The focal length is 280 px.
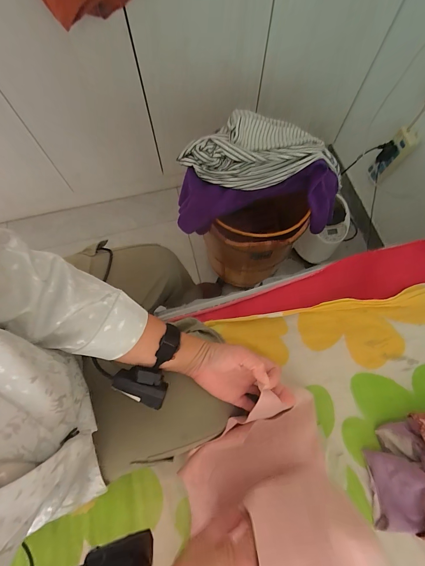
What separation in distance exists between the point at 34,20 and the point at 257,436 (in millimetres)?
1042

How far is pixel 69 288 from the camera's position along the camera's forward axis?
0.958 ft

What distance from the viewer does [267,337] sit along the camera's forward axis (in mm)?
576

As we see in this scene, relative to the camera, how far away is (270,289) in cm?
61.5

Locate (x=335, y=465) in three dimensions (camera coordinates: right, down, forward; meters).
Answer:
(0.213, 0.316, 0.483)

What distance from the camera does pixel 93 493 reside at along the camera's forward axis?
409 millimetres

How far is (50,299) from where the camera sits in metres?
0.280

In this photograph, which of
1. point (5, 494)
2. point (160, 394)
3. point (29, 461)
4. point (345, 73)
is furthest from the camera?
point (345, 73)

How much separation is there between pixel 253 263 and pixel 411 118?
606 mm

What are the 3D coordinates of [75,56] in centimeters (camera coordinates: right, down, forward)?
(-35.8, -59.4, 72.9)

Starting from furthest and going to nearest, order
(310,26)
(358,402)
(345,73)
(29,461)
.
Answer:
(345,73)
(310,26)
(358,402)
(29,461)

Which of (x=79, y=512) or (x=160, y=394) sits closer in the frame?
(x=160, y=394)

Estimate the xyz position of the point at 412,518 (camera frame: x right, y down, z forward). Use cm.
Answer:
(32.4, 38.1, 45.1)

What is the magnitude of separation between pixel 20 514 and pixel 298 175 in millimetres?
722

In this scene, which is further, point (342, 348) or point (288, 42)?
point (288, 42)

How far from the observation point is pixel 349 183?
3.505ft

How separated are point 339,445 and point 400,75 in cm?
83.9

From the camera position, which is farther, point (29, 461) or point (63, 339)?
point (63, 339)

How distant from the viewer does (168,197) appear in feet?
4.200

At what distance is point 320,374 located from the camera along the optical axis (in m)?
0.548

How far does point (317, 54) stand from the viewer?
34.78 inches

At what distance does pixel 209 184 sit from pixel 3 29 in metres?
0.648

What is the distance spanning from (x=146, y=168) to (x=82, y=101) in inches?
12.72
